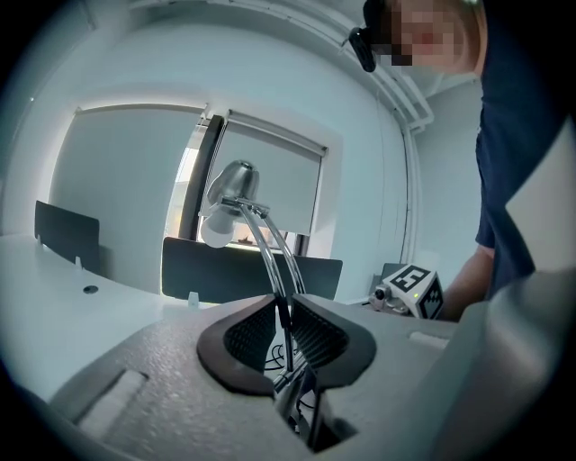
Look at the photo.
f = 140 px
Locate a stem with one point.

(270, 260)

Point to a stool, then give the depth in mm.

no stool visible

